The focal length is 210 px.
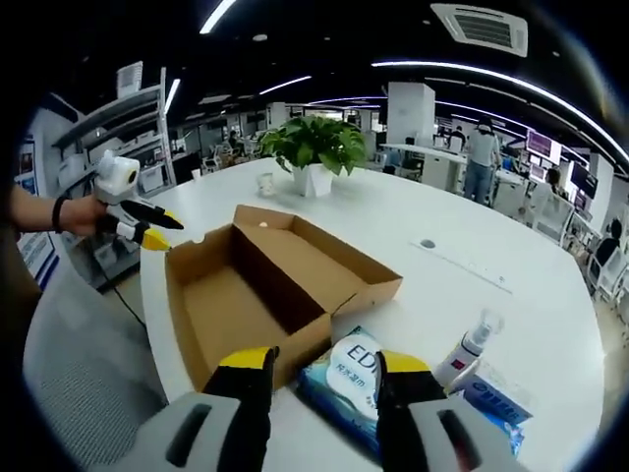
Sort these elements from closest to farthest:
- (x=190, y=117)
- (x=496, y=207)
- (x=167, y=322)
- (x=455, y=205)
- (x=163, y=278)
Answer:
(x=167, y=322) → (x=163, y=278) → (x=455, y=205) → (x=496, y=207) → (x=190, y=117)

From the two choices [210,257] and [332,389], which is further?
[210,257]

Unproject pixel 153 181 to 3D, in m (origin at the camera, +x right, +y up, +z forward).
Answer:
(-1.690, 0.722, 1.450)

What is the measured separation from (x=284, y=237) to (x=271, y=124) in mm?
6884

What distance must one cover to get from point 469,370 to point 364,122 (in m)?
6.808

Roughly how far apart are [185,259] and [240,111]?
690.0cm

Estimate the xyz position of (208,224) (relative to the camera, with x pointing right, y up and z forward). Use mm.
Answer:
(-365, 93, 583)

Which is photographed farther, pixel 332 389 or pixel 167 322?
pixel 167 322

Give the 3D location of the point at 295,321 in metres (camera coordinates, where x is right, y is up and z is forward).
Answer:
(-0.039, -0.092, 0.273)

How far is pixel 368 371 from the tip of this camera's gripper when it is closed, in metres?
0.074

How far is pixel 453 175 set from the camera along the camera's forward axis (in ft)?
8.652

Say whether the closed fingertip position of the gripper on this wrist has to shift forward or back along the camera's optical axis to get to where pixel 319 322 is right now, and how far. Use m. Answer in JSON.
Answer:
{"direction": "forward", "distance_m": 0.067}

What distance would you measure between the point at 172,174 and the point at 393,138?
504.3 cm

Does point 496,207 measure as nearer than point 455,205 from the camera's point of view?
No

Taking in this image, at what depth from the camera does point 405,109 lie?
402.2cm

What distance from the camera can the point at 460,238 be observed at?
49.4cm

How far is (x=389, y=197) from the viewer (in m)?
0.748

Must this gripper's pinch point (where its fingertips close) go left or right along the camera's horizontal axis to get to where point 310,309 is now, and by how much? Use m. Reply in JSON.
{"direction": "left", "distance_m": 0.027}

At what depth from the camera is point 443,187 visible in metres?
2.643

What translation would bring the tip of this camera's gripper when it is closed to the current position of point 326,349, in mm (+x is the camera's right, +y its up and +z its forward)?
(-8, -57, 98)

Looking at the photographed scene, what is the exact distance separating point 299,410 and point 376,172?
1.171 metres

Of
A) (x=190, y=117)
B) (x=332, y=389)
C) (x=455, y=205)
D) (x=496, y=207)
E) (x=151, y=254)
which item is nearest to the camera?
(x=332, y=389)

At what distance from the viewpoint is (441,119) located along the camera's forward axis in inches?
179.71

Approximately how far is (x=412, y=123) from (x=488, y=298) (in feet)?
17.794

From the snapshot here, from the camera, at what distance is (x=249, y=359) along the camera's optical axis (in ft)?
0.283

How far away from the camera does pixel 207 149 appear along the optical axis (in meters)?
4.996

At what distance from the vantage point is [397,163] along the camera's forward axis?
3.722 metres
